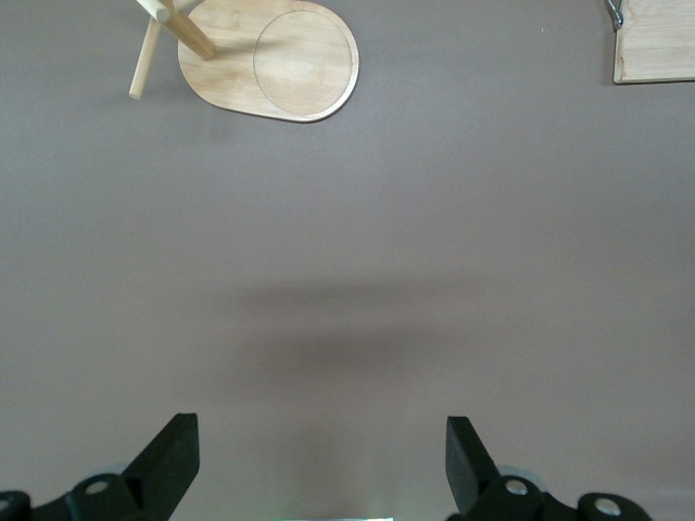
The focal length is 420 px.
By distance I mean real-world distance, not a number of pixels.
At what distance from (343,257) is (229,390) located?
0.826 feet

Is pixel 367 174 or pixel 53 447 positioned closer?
pixel 367 174

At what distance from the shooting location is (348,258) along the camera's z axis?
563 millimetres

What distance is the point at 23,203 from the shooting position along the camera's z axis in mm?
547

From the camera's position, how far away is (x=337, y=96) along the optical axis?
1.697ft

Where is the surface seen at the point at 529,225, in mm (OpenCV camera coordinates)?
(236, -53, 555)

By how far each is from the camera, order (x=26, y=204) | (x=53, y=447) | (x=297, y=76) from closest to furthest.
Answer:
(x=297, y=76) → (x=26, y=204) → (x=53, y=447)

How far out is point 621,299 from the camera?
0.575m

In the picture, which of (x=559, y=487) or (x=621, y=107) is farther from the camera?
(x=559, y=487)

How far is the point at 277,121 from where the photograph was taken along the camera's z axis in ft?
1.738

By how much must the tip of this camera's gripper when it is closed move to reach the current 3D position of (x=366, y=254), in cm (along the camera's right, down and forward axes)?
(3.1, -7.6, 39.8)

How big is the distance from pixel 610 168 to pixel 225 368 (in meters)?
0.583

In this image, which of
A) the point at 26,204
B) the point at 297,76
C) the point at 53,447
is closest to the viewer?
the point at 297,76

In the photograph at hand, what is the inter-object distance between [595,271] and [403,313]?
26.6cm

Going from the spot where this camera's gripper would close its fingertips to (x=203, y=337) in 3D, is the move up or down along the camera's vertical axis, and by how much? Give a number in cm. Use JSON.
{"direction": "down", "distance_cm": 3.8}

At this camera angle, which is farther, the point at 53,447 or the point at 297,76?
the point at 53,447

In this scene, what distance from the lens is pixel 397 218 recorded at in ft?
1.816

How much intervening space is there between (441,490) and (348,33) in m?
0.646

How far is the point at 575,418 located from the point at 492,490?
1.985 feet

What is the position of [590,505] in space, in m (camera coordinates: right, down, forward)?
(0.055, 0.055, 0.096)

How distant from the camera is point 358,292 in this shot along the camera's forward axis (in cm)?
57.2

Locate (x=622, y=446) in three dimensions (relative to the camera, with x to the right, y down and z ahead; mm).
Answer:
(403, 269, 618)

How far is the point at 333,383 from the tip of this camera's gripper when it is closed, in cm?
44.6

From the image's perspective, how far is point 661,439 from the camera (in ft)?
2.019

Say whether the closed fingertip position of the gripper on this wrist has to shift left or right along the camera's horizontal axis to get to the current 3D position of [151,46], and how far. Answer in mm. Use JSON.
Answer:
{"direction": "left", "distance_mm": 170}

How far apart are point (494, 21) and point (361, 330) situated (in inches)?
16.78

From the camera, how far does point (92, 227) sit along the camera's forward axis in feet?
1.817
